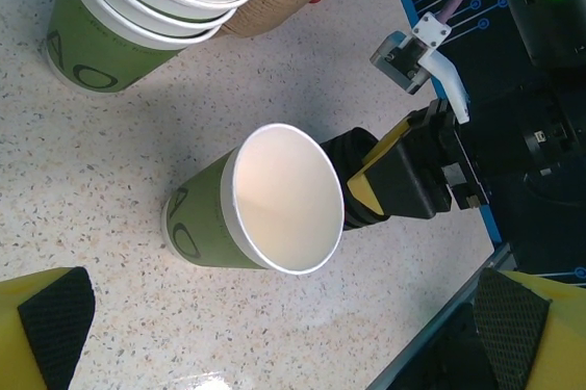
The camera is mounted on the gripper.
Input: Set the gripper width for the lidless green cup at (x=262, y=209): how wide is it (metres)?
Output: about 0.079m
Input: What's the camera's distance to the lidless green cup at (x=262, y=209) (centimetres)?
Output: about 28.6cm
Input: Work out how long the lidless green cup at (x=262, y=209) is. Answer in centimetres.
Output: about 11.1cm
